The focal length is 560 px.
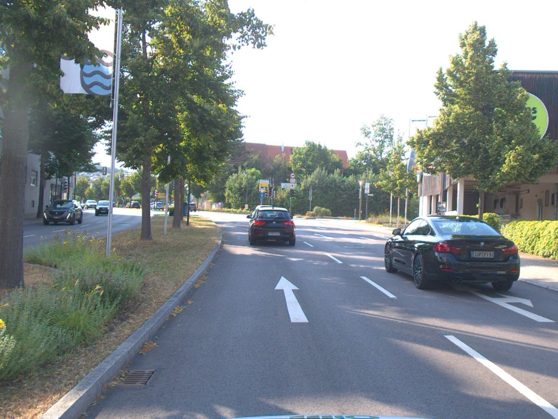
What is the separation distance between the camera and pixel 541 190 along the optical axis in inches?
1507

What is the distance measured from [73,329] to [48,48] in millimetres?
2999

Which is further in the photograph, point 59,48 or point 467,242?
point 467,242

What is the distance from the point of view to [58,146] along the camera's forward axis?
4234cm

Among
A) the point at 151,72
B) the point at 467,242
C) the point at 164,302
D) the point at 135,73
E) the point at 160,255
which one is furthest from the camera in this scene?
the point at 151,72

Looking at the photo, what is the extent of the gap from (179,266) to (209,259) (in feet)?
6.61

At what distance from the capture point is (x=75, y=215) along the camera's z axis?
120 feet

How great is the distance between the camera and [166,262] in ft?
44.6

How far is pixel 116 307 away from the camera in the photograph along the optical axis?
7.27 metres

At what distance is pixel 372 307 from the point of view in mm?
8717

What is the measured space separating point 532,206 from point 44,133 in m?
36.6

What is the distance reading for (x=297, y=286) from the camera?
10922mm

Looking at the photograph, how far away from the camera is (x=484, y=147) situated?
869 inches

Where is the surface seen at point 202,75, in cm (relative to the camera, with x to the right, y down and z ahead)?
(-256, -428, 1898)

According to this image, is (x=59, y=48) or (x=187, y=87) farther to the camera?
(x=187, y=87)

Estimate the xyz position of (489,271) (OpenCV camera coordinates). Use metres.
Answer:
(3.66, 1.03, 9.67)

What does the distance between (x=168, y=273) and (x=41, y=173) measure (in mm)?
46868

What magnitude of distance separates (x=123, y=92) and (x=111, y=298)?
11.4 m

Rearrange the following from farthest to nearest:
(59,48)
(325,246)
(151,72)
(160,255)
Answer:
(325,246)
(151,72)
(160,255)
(59,48)

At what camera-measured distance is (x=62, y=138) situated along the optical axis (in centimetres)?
4231

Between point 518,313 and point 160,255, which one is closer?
point 518,313

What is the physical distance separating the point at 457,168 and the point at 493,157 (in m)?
1.72

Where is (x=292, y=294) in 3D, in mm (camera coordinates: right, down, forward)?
(235, 1421, 9899)
